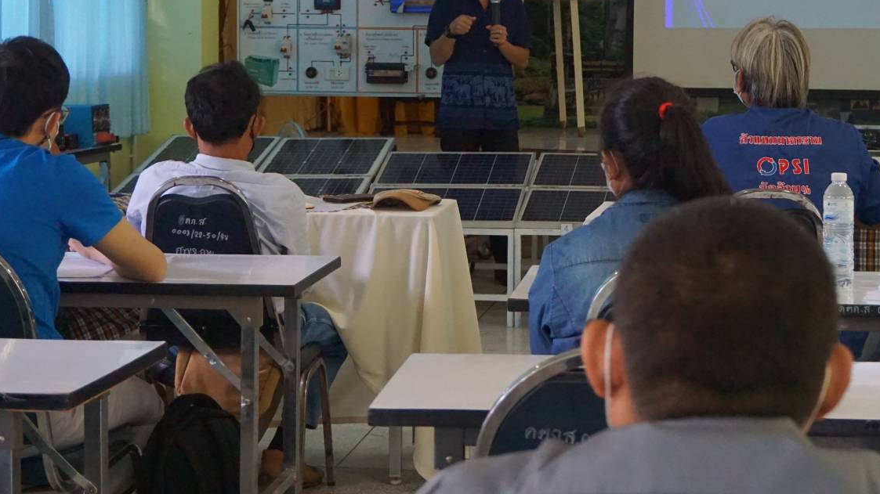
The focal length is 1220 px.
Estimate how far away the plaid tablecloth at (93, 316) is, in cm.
316.8
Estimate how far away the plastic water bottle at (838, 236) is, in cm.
283.4
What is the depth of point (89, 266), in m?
2.756
